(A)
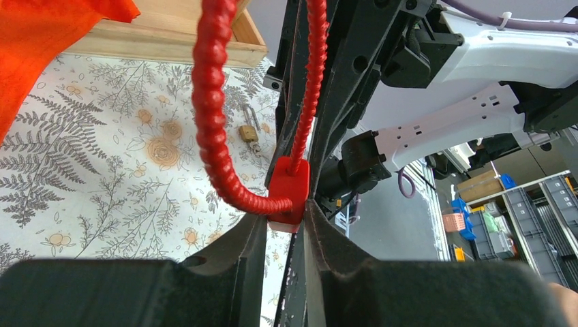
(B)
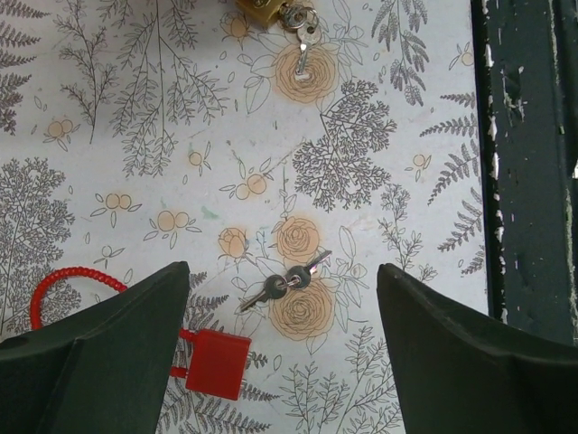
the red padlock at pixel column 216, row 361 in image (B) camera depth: 22 cm
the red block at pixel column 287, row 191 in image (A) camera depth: 14 cm
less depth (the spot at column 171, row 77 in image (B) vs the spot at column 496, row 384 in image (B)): The spot at column 496, row 384 in image (B)
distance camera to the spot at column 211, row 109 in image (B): 25 cm
